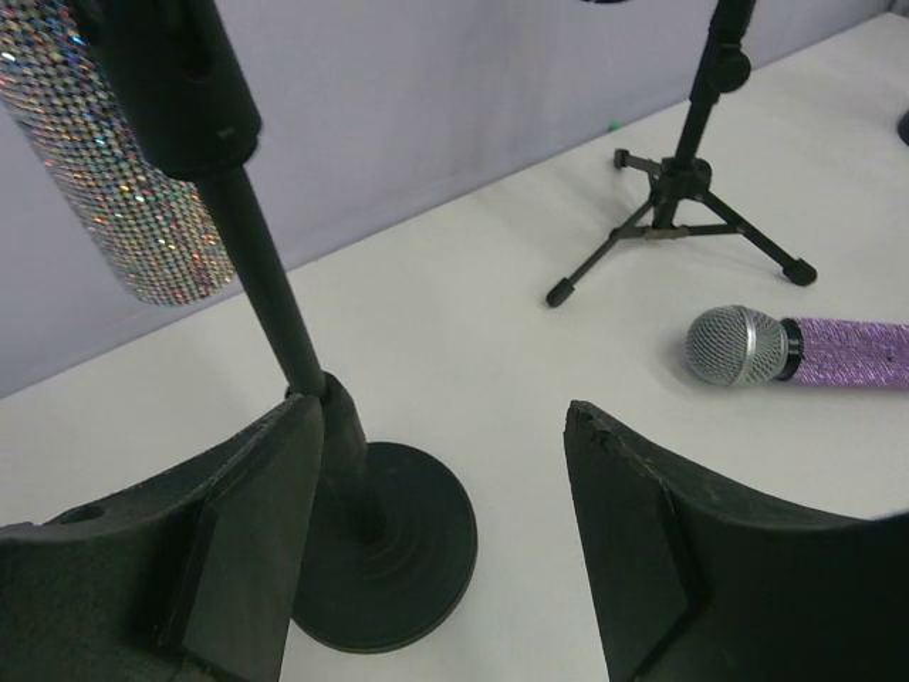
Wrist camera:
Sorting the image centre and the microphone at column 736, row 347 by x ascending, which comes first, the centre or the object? the centre
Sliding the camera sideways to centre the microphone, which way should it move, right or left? right
